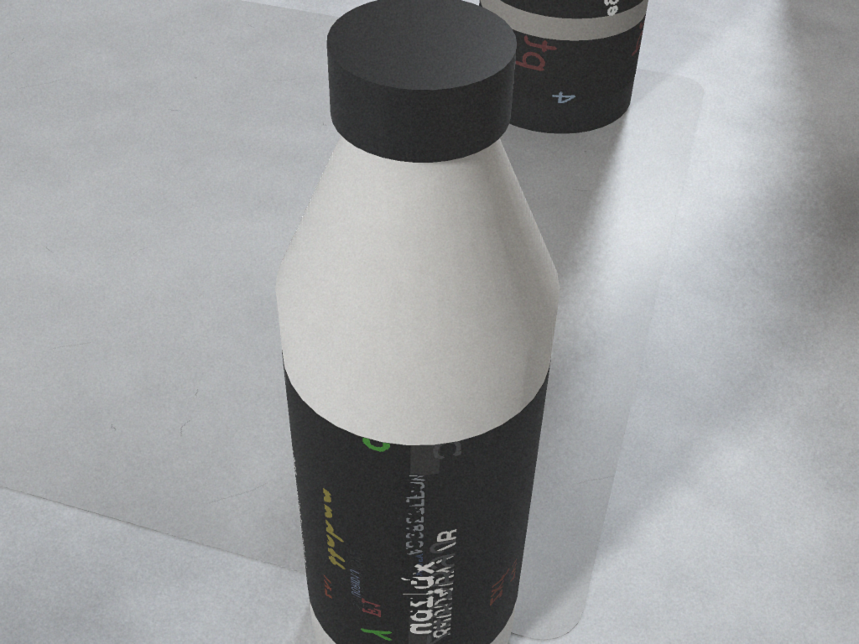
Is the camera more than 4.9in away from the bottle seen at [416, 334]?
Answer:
yes
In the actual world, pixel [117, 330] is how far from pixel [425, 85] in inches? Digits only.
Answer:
9.0
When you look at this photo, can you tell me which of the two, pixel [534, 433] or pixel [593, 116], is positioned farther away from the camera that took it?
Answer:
pixel [593, 116]
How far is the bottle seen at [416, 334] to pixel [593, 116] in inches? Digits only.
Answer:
11.3
